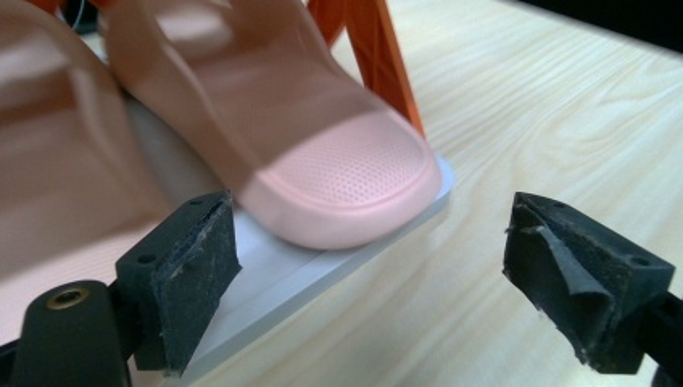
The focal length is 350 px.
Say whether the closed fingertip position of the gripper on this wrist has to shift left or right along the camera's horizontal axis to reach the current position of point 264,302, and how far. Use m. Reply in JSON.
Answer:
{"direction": "left", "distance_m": 0.039}

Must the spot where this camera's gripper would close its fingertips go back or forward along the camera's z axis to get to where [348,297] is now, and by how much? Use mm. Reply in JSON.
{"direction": "forward", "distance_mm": 37}

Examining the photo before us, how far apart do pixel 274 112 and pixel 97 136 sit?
3.03 inches

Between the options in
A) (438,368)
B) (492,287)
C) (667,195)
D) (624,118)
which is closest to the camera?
(438,368)

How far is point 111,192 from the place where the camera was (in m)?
0.134

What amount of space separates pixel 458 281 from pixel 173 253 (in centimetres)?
12.5

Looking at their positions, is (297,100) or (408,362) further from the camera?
(297,100)

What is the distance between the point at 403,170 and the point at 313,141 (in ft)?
0.133

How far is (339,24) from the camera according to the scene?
0.207m

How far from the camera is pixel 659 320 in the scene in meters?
0.061

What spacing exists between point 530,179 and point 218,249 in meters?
0.183

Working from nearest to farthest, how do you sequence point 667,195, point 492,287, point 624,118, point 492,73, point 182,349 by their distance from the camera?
1. point 182,349
2. point 492,287
3. point 667,195
4. point 624,118
5. point 492,73

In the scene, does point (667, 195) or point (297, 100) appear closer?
point (297, 100)

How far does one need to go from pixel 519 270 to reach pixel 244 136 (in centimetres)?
12.3

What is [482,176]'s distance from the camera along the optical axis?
204mm

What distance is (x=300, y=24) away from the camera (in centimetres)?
19.9

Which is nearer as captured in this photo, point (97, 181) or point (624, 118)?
point (97, 181)

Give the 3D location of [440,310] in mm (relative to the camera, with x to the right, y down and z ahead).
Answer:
(42, 49, 147)

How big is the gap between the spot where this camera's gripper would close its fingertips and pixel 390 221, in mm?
32

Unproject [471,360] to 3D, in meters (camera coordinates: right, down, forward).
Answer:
(0.050, 0.064, 0.134)

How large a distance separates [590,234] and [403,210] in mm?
76

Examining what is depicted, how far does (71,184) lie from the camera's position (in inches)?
5.36

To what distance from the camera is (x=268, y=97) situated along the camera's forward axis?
0.179 m

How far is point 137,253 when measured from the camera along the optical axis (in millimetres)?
69

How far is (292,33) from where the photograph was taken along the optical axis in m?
0.201

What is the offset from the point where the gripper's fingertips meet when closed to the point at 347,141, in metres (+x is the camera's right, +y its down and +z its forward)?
(-0.007, -0.030, 0.037)

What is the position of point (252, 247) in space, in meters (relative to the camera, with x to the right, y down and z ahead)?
(-0.039, 0.024, 0.154)
